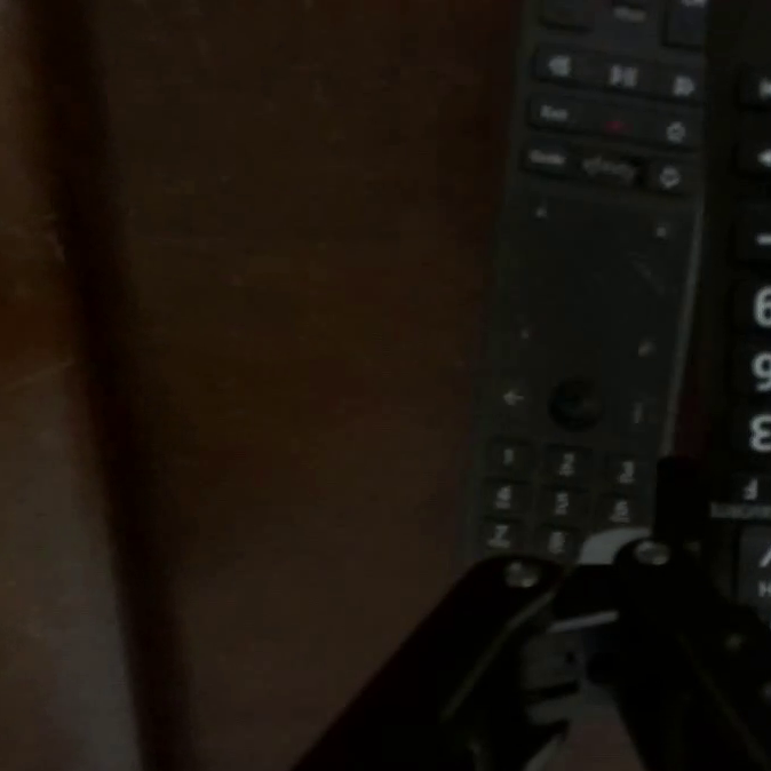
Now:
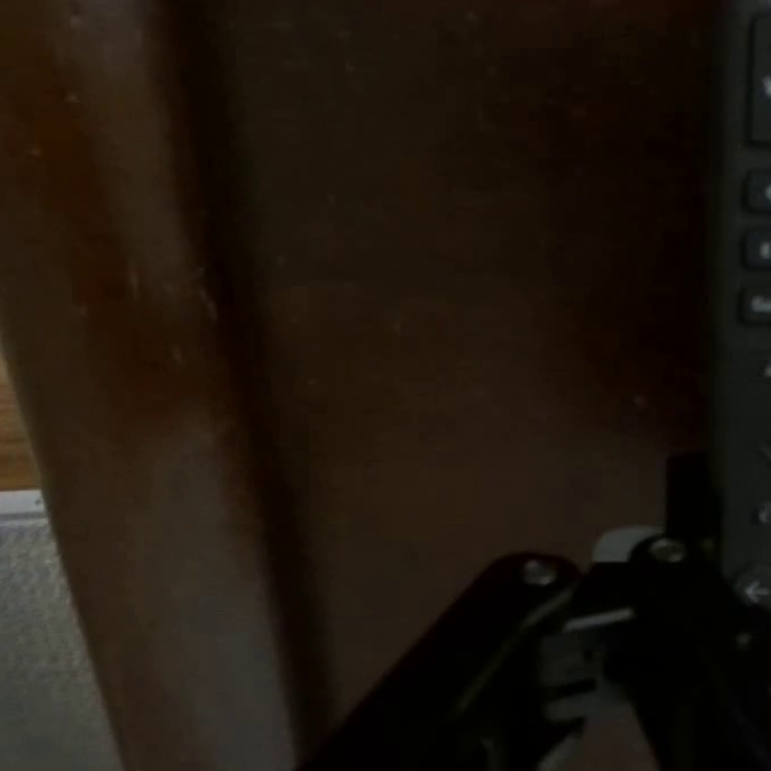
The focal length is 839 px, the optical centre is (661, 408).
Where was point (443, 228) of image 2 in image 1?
[282, 193]
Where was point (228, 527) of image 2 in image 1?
[69, 456]
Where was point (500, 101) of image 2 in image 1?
[335, 82]
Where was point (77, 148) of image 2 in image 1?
out of view
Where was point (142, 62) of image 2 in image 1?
[2, 25]
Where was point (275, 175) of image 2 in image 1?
[129, 136]
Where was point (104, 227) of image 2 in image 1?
out of view
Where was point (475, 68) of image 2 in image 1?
[313, 51]
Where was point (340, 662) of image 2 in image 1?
[181, 597]
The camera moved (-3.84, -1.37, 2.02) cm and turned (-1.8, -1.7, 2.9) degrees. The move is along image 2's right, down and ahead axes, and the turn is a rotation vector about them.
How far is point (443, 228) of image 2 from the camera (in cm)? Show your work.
Same point in image 1: (282, 193)
Lens distortion: small
Corrected for the turn = (282, 193) rotated by (1.8, 1.7, -2.9) degrees = (298, 187)
Shift in x = 298 - 443 = -145 px
Pixels from centre = 298 - 661 = -363 px
Depth = (focal length × move right - pixels from centre × move ahead) / shift = (839 × (-3.84) - (-363) × 2.02) / (-145) = (-3221.76 - (-733.26)) / (-145) = -2488.5 / (-145) = 17.2 cm
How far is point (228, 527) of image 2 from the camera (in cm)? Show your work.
Same point in image 1: (69, 456)
Lens distortion: small
Corrected for the turn = (69, 456) rotated by (1.8, 1.7, -2.9) degrees = (109, 458)
Shift in x = 109 - 228 = -119 px
Pixels from centre = 109 - 661 = -552 px
Depth = (focal length × move right - pixels from centre × move ahead) / shift = (839 × (-3.84) - (-552) × 2.02) / (-119) = (-3221.76 - (-1115.04)) / (-119) = -2106.72 / (-119) = 17.7 cm
